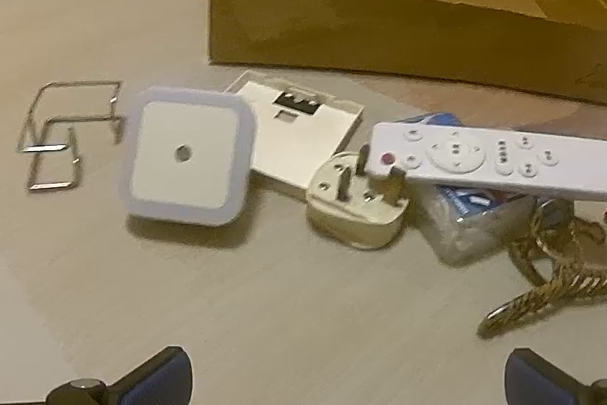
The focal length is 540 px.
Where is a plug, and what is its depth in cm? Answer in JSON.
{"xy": [357, 210], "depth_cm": 26.8}
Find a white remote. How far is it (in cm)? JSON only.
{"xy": [507, 160], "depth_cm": 26.6}
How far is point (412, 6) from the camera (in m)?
0.345
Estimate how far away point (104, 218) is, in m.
0.261
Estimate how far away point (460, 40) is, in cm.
36.7
